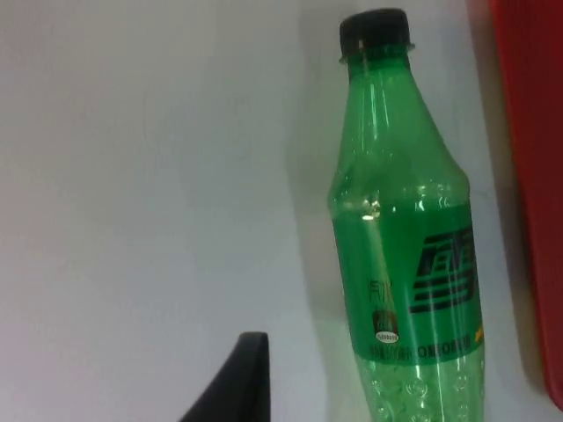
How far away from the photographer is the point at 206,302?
24.6cm

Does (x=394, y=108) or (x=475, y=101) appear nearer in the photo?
(x=394, y=108)

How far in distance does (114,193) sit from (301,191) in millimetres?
84

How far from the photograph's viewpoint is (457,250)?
20.7cm

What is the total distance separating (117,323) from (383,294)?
11.6cm

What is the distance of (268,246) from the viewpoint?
25.2 cm

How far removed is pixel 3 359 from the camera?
0.749 feet

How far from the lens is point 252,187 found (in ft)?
0.816

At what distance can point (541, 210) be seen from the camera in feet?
0.900

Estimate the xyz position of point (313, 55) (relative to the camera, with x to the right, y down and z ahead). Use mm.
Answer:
(13, -77, 253)

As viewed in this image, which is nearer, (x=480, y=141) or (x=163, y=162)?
(x=163, y=162)

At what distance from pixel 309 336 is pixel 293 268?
0.034 metres

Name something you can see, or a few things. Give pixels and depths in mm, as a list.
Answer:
- tray [528,176]: 270 mm

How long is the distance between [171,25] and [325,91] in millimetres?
75

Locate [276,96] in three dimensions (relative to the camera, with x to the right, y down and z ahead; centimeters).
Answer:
(-0.4, -5.8, 25.0)

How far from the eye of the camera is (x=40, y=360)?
0.760 ft

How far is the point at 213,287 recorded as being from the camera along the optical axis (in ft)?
0.810

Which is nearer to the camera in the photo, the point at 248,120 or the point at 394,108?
the point at 394,108
